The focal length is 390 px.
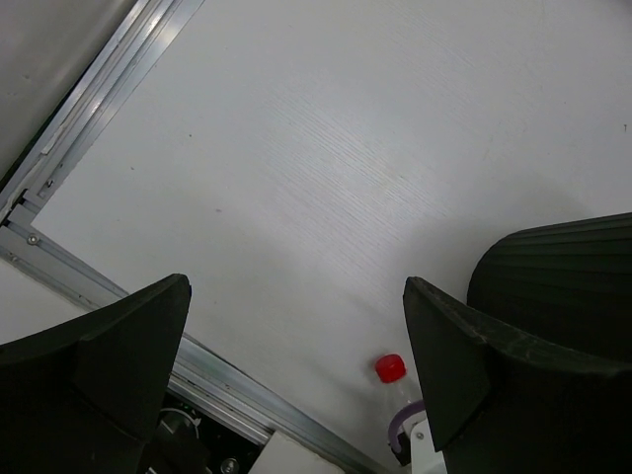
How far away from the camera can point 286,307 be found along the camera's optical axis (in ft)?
1.47

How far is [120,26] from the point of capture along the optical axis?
44.0 centimetres

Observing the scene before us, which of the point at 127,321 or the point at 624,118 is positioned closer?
the point at 127,321

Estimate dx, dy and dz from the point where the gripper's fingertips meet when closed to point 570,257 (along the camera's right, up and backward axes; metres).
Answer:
(0.225, 0.003, -0.173)

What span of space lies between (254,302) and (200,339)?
0.238 ft

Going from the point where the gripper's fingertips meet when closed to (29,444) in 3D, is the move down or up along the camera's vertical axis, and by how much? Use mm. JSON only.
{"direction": "down", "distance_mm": 20}

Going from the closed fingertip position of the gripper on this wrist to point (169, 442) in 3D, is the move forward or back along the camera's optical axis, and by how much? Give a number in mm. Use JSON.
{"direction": "forward", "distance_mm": 175}

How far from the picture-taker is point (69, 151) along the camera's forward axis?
0.43 m

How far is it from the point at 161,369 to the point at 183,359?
0.34 metres

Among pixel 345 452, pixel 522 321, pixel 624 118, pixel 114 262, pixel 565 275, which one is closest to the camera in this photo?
pixel 565 275

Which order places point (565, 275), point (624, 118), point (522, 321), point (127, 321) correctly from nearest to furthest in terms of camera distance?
point (127, 321) < point (565, 275) < point (522, 321) < point (624, 118)

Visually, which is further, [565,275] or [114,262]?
[114,262]

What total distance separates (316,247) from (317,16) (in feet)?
0.89

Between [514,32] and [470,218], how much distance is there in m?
0.24

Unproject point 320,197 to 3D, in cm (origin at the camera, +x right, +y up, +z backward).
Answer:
(1.4, 5.0, -45.2)

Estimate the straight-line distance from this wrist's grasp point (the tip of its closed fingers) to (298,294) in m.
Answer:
0.30

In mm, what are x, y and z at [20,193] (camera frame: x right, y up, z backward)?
(-325, 54, -433)

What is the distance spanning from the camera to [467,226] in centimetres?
47.1

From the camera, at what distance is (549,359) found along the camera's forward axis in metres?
0.07

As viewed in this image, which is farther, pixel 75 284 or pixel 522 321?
pixel 75 284

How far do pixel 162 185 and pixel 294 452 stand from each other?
1.122 feet

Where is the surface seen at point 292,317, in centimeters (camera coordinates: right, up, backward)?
(-1.8, -8.9, -44.9)

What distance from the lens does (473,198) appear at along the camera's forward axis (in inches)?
18.54

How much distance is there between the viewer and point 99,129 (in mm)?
430

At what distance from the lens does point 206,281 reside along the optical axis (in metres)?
0.44

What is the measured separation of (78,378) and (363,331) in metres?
0.40

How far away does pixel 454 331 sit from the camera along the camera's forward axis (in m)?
0.10
